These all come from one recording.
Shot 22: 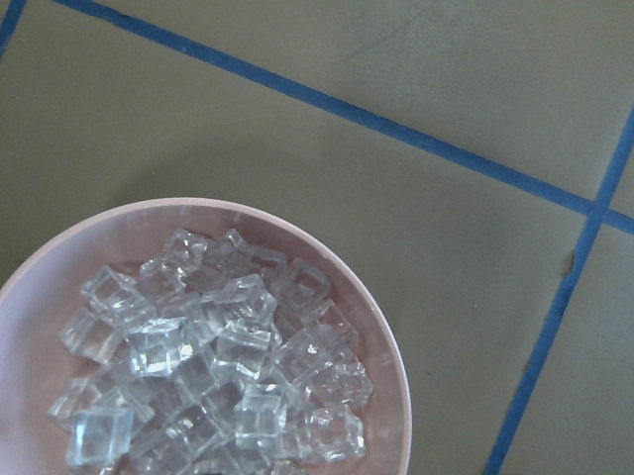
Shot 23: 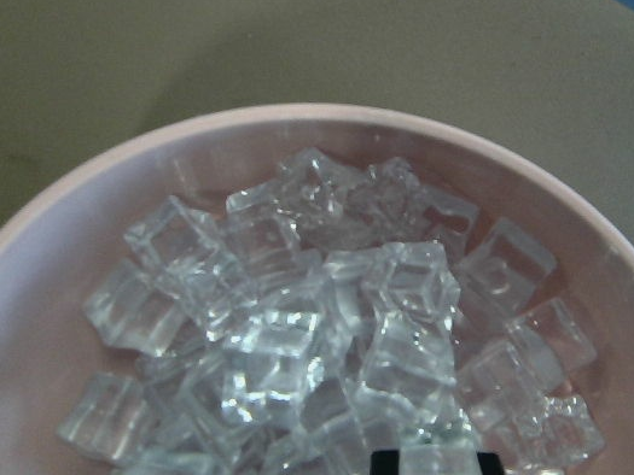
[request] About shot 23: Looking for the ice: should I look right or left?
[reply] left
